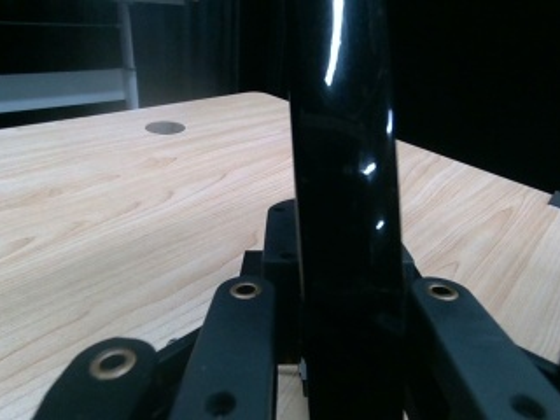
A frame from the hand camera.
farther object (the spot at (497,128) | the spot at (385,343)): The spot at (497,128).
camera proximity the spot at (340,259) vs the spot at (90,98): The spot at (340,259).
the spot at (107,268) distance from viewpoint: 256 millimetres.
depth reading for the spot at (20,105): 1570 millimetres.
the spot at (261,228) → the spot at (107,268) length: 120 millimetres.
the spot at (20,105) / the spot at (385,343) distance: 1914 millimetres.
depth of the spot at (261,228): 317 millimetres.
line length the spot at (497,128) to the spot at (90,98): 1707 millimetres.
